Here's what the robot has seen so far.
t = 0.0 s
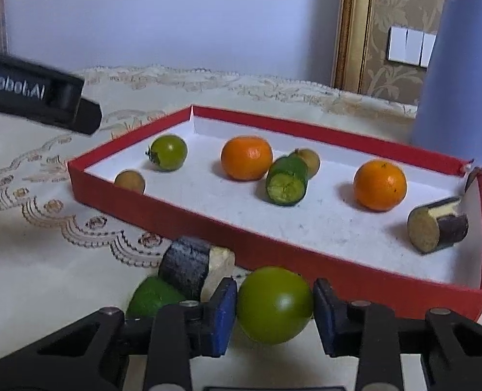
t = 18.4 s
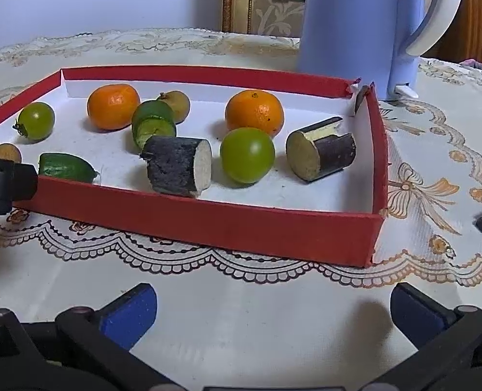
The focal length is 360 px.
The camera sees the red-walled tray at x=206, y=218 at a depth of 17 cm.
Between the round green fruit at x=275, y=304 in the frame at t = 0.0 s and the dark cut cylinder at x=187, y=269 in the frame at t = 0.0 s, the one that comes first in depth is the round green fruit.
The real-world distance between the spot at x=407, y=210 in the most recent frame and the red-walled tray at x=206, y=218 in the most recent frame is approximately 13 cm.
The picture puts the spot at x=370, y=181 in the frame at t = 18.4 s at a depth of 21 cm.
